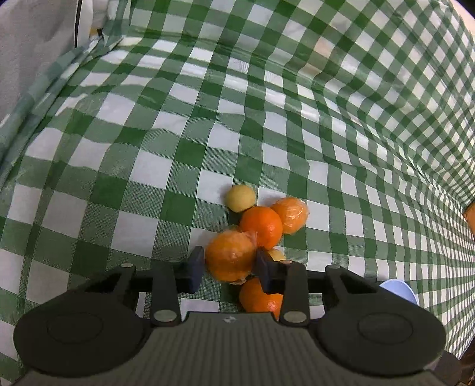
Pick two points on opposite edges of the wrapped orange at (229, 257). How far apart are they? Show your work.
Physical span ≈ 3.8 cm
Endpoints: (226, 282), (233, 229)
Span in pixels = √((233 - 226)² + (282 - 229)²) = 53 px
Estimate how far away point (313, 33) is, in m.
0.273
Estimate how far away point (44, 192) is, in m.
0.134
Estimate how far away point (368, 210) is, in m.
0.274
